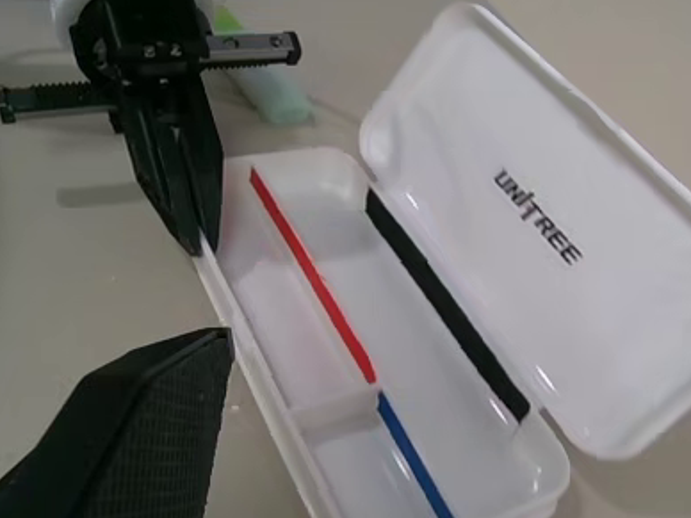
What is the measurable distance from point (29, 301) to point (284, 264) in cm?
9.9

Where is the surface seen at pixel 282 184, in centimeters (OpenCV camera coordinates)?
(-2.9, -3.5, 34.0)

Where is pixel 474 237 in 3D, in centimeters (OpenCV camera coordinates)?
(5.4, -0.9, 29.3)

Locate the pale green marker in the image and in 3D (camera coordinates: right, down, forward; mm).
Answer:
(262, 80), at (-46, -102, 416)

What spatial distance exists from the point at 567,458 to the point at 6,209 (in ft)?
0.81

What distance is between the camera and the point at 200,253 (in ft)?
0.98

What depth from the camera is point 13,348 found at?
0.864ft

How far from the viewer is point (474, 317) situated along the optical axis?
0.28 metres

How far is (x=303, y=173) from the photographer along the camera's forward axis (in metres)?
0.35

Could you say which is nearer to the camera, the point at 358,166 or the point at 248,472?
the point at 248,472

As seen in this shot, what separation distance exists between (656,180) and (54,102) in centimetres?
24.3

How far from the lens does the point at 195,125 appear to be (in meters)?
0.31

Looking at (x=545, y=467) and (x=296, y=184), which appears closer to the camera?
(x=545, y=467)

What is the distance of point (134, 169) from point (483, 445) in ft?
0.60

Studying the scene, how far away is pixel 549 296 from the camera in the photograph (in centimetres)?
25.8

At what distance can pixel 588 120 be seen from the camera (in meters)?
0.26

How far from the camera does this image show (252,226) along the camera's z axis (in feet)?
1.06
